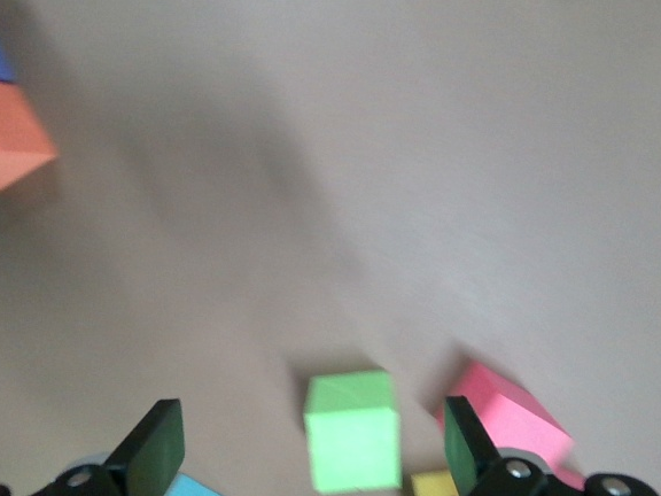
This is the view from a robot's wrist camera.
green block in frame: True
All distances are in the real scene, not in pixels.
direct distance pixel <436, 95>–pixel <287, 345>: 224 millimeters
